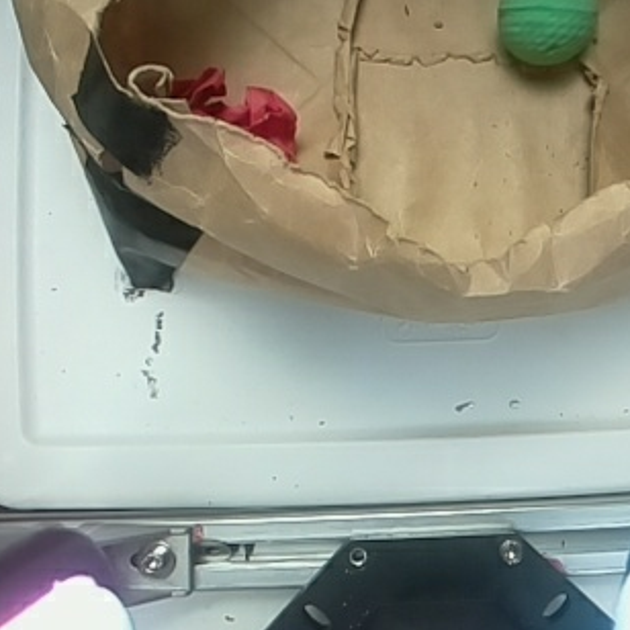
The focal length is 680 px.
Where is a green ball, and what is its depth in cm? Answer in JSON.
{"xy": [549, 1], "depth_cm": 26.3}
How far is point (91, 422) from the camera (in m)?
0.282
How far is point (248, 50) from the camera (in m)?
0.288
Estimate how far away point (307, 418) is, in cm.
28.1
